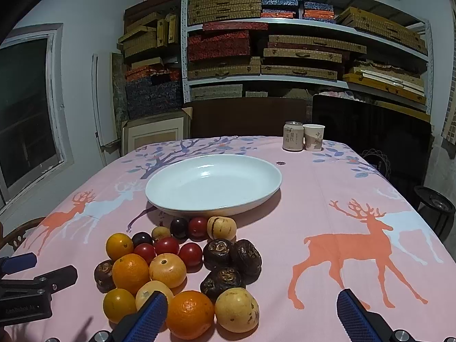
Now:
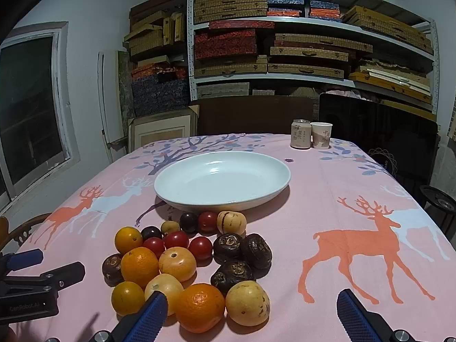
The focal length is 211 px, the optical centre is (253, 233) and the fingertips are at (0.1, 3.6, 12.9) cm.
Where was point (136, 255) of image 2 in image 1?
[127, 262]
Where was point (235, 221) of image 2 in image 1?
[224, 226]
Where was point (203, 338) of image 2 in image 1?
out of view
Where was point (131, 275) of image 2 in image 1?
[122, 282]
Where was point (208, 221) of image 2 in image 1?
[198, 226]
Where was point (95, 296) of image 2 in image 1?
[88, 301]
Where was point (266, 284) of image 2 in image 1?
[256, 290]
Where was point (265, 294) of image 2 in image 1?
[254, 301]
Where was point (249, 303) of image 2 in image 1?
[237, 311]
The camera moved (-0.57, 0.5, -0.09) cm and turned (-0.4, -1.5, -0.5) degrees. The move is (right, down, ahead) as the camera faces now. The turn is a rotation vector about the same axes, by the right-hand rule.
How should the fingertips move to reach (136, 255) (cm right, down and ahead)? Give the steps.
Same point in image 1: (127, 262)
Lens distortion: too large to triangulate
Depth ≈ 20.3 cm
Right of the camera ≈ -12.8 cm
Down from the camera ≈ 2.4 cm
Offset = (right, down, depth) - fingertips = (-12.8, 2.4, 20.3) - (0.1, 3.6, 12.9) = (-12.9, -1.2, 7.4) cm
Between the fingers? no
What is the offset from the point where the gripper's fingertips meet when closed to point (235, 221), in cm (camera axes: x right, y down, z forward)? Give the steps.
Same point in image 1: (224, 226)
Lens distortion: small
Corrected for the turn = (224, 226) rotated by (0.4, 1.5, 0.5) degrees = (230, 224)
Shift in x = 230 - 235 = -5 px, too small to triangulate
Depth ≈ 26.5 cm
Right of the camera = (x - centre x) · depth / focal length = (235 - 253) · 26.5 / 211 = -2.3 cm
Down from the camera = (y - centre y) · depth / focal length = (221 - 233) · 26.5 / 211 = -1.5 cm
Offset = (right, down, depth) - fingertips = (-2.3, -1.5, 26.5) - (0.1, 3.6, 12.9) = (-2.4, -5.1, 13.6) cm
Between the fingers? no
